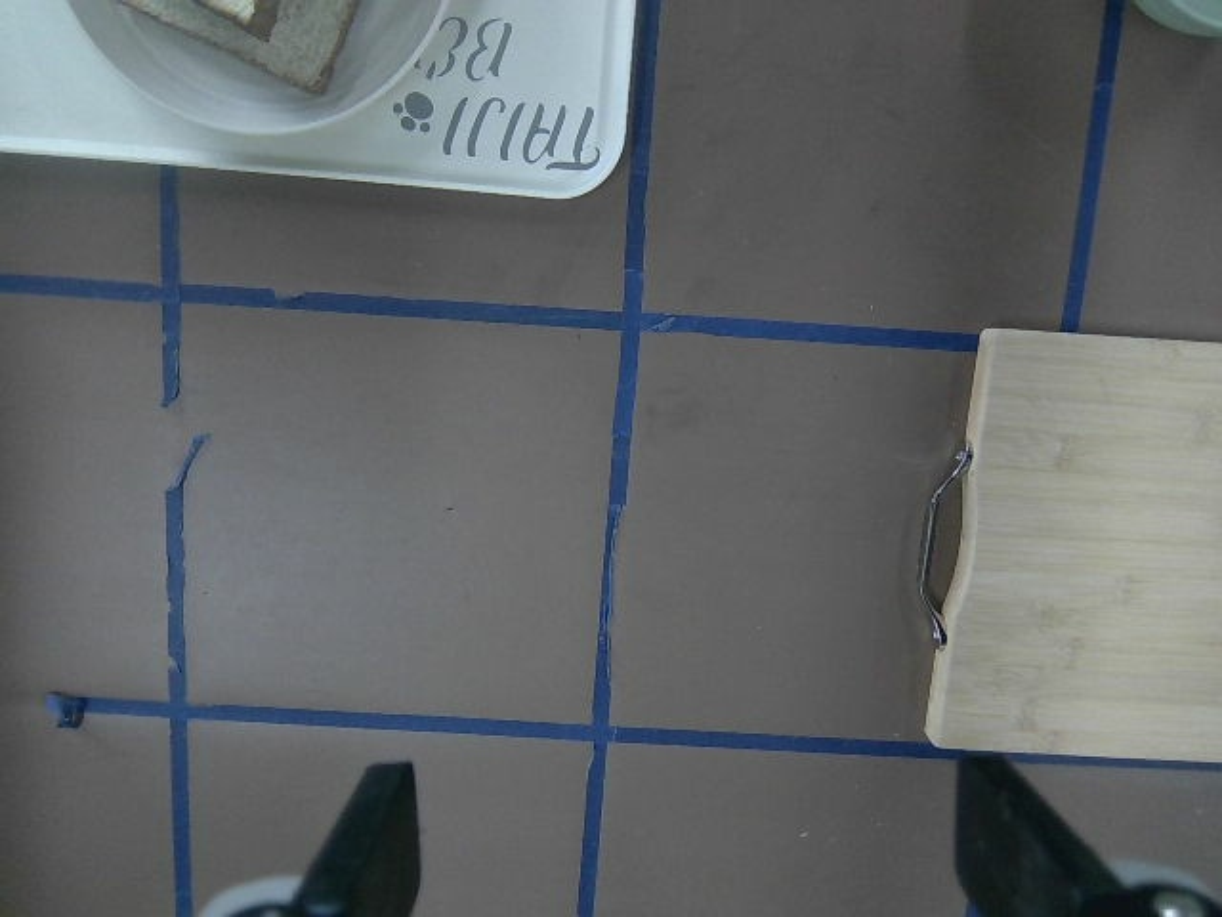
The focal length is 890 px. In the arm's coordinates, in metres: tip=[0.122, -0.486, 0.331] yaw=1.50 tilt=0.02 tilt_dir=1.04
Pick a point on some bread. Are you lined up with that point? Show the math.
Bread: pixel (302, 46)
Going straight down, the gripper lands at: (629, 493)
Gap right in the picture ≈ -0.153 m
Gap up in the picture ≈ 0.225 m
Picture right, in the arm's axes = (cos(yaw), sin(yaw)) = (cos(1.50), sin(1.50)) = (0.071, 0.997)
Picture up, in the arm's axes = (-sin(yaw), cos(yaw)) = (-0.997, 0.071)
Move = gap right · picture right + gap up · picture up = -0.153 · (0.071, 0.997) + 0.225 · (-0.997, 0.071) = (-0.235, -0.137) m
New position = tip + move = (0.122, -0.486) + (-0.235, -0.137) = (-0.113, -0.623) m
Length of the move = √((-0.235)² + (-0.137)²) = 0.272 m
Lined up (within 0.02 m)? 0.272 ≥ 0.02, so no
